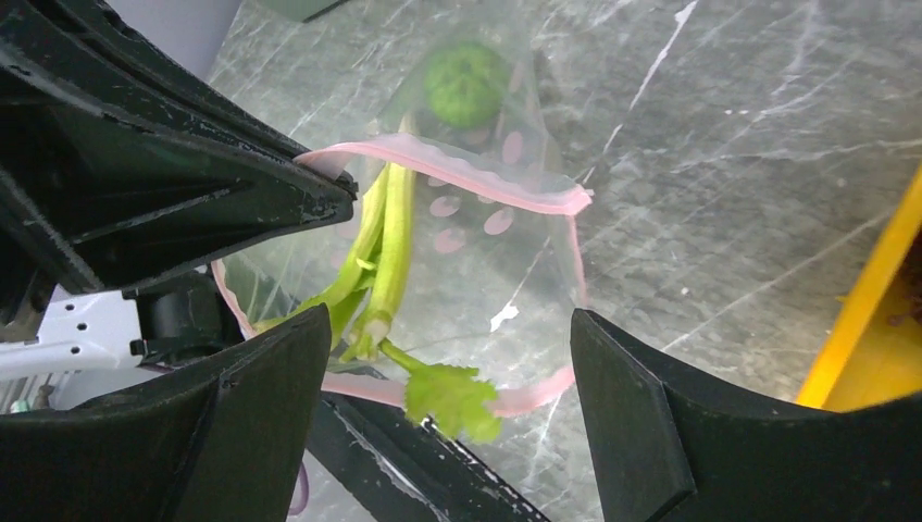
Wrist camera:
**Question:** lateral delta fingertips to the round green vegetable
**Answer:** Right 7mm.

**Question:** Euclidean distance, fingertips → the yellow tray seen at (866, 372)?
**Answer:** Roughly 331mm.

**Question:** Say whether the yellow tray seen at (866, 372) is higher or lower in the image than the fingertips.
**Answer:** Lower.

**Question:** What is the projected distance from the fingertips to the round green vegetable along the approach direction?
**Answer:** Roughly 301mm.

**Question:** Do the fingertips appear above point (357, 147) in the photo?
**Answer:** No.

